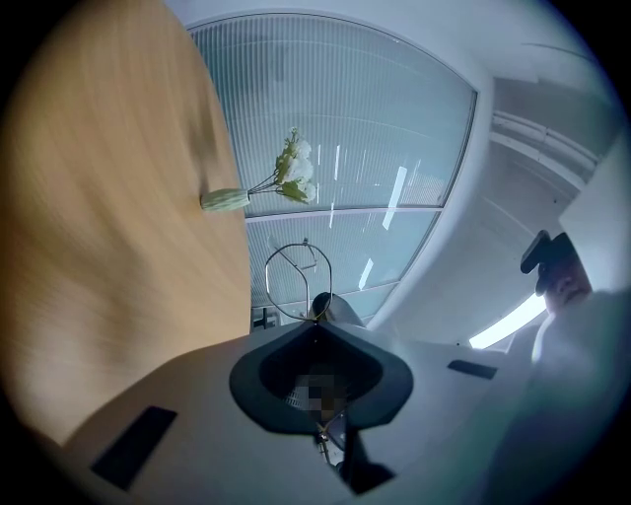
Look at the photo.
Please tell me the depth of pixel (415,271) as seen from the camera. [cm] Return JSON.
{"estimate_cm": 170.6}

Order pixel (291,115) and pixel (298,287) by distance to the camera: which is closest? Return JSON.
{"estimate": "pixel (291,115)"}

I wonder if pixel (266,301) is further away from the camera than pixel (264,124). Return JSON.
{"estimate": true}

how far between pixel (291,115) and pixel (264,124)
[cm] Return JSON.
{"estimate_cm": 12.8}

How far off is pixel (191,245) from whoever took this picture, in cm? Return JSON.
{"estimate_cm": 26.7}

